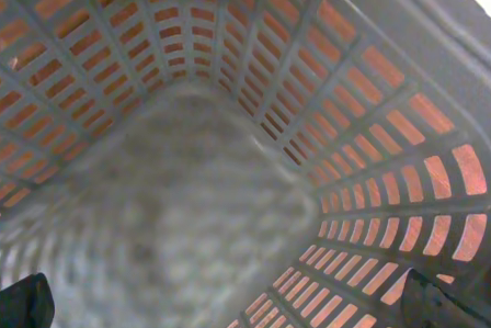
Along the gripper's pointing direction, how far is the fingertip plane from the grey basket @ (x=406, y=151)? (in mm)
Roughly 129 mm
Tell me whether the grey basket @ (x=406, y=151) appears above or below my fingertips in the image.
Above
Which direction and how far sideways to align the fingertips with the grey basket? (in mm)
Right by 109 mm
